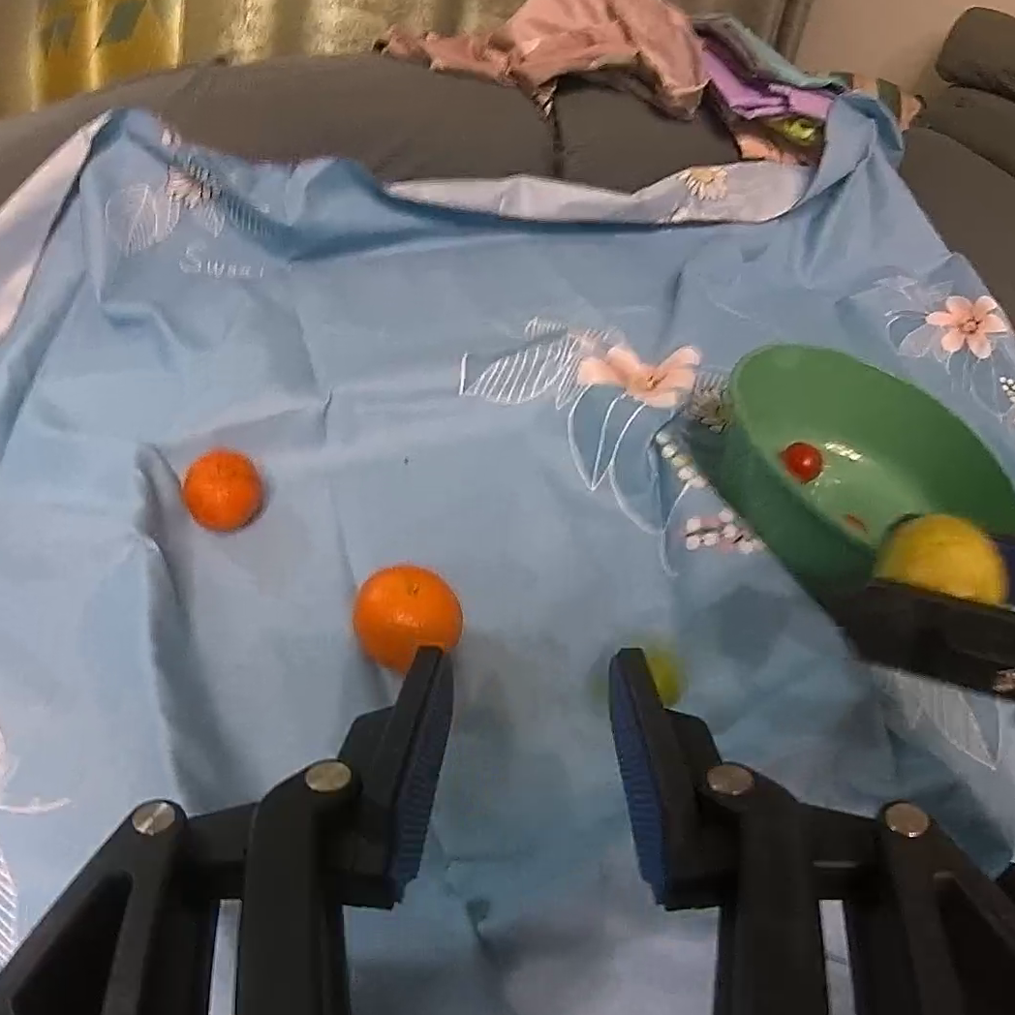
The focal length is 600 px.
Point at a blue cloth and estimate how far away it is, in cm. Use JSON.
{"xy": [50, 632], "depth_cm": 21.0}
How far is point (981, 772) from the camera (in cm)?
23.4
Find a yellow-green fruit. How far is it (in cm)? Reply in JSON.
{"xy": [943, 553], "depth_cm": 10.8}
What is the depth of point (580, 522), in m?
0.33
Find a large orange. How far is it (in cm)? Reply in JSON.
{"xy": [405, 606], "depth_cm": 22.9}
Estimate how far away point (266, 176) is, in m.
0.43
